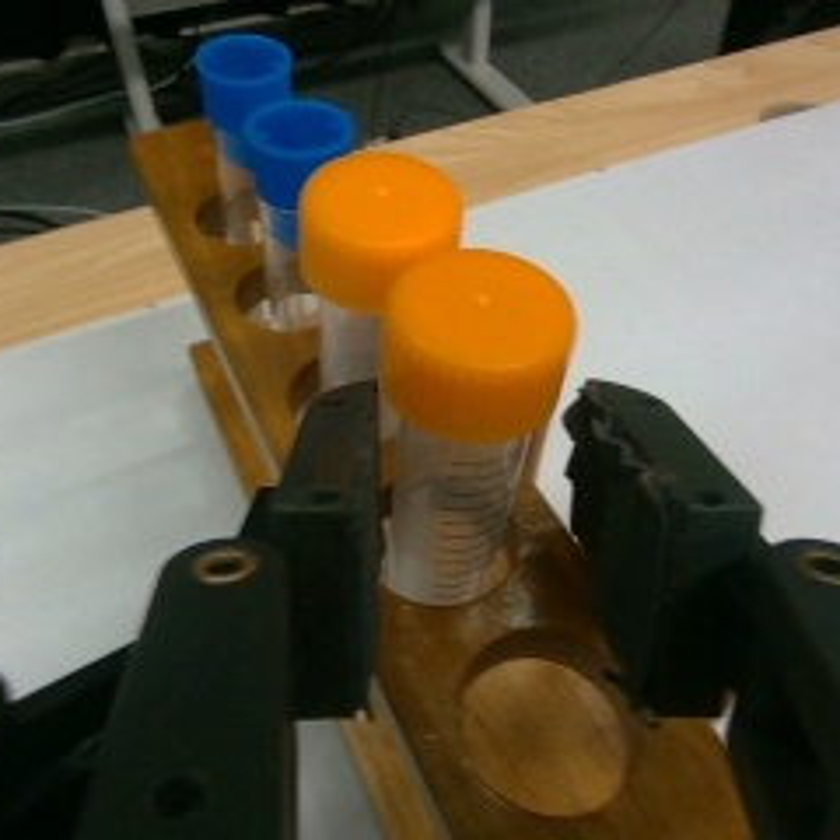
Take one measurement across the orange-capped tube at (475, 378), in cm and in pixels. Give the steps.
Actual size ≈ 4.4 cm
Opposite edges: (455, 602), (487, 254)
Size in the image = √((487 - 455)² + (602 - 254)²) = 349 px
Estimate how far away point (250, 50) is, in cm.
13.4
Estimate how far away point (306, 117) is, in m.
0.118
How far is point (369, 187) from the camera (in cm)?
9.6
